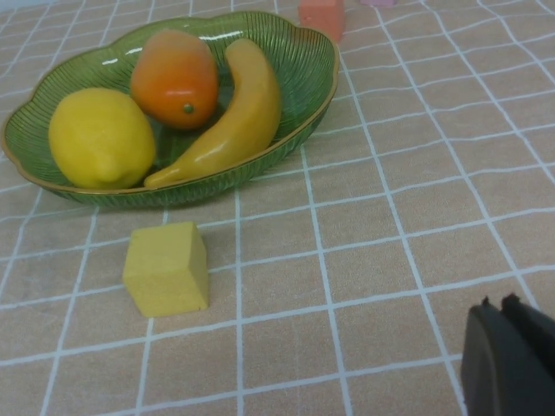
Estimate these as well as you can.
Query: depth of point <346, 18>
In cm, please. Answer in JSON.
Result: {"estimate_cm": 51.5}
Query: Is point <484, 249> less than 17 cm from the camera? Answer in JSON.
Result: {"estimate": false}
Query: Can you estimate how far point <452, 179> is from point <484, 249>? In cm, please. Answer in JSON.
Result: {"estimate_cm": 5.9}
